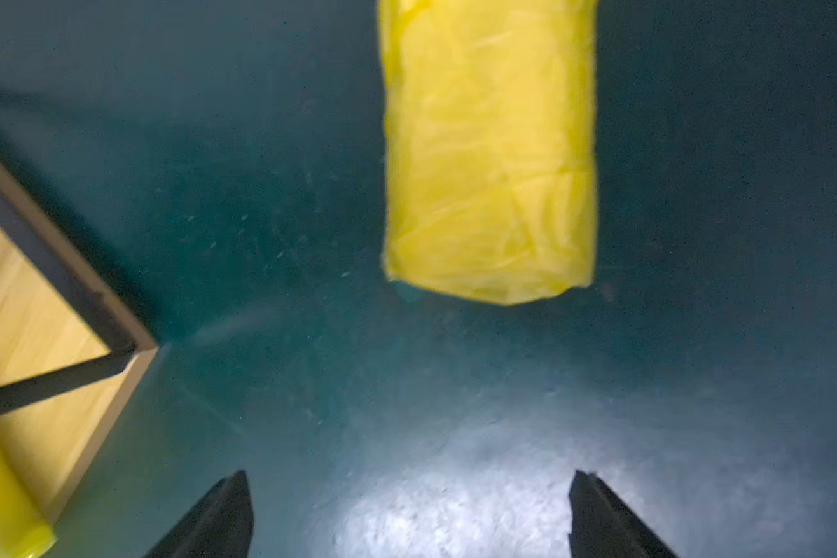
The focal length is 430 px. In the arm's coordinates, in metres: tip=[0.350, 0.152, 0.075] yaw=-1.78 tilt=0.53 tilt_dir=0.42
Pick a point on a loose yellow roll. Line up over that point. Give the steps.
Loose yellow roll: at (488, 106)
Spot straight below the gripper: (453, 405)
Offset right in the picture: about 0.016 m
Offset up in the picture: about 0.085 m
Picture right, in the arm's axes = (cos(yaw), sin(yaw)) = (cos(-1.78), sin(-1.78)) = (-0.208, -0.978)
Picture up, in the arm's axes = (-sin(yaw), cos(yaw)) = (0.978, -0.208)
Move = offset right * picture right + offset up * picture up = 0.016 * (-0.208, -0.978) + 0.085 * (0.978, -0.208) = (0.080, -0.033) m
New position = tip + move = (0.350, 0.152) + (0.080, -0.033) = (0.430, 0.119) m
Length of the move = sqrt(0.080^2 + (-0.033)^2) = 0.087 m
Already lined up (within 0.02 m)? 0.087 >= 0.02, so no
